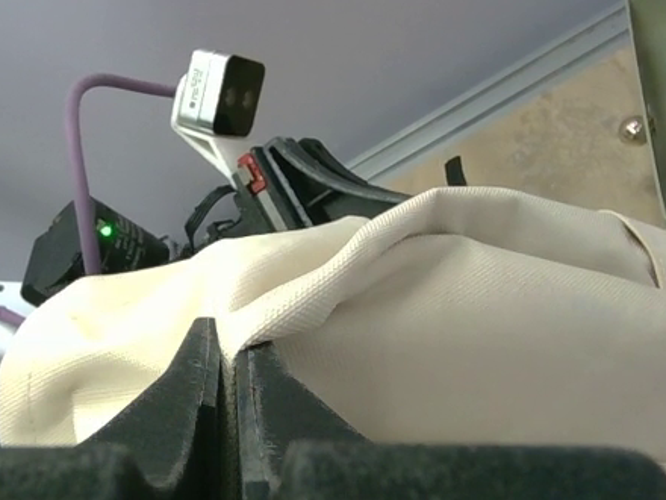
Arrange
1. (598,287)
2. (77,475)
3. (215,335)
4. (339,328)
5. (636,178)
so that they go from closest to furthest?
(77,475) < (215,335) < (339,328) < (598,287) < (636,178)

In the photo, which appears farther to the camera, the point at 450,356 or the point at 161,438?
the point at 450,356

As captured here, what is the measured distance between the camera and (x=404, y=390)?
16.2cm

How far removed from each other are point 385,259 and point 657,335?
9.7cm

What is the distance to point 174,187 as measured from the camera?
743mm

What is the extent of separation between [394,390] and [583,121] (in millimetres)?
528

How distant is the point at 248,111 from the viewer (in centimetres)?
35.5

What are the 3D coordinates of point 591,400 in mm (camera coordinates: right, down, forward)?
(71, 42, 194)

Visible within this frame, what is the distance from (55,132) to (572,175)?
0.497 m

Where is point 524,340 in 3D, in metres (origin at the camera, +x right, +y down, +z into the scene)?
(0.048, 0.023, 0.178)

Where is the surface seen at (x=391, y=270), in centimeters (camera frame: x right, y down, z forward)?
(1.3, 0.5, 15.8)

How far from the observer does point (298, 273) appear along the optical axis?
0.142 m

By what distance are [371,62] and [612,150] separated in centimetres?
24.4

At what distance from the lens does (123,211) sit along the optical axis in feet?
2.454

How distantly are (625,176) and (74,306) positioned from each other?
1.705 feet

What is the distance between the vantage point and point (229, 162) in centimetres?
33.6

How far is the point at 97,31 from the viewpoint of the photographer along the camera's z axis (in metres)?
0.586

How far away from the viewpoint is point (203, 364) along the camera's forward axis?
10.6 centimetres

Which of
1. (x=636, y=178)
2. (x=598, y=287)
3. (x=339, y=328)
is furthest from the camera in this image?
(x=636, y=178)

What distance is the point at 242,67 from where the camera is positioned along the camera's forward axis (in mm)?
343

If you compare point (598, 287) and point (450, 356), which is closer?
point (450, 356)

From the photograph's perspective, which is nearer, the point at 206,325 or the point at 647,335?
the point at 206,325

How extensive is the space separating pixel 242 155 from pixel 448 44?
43.1 centimetres
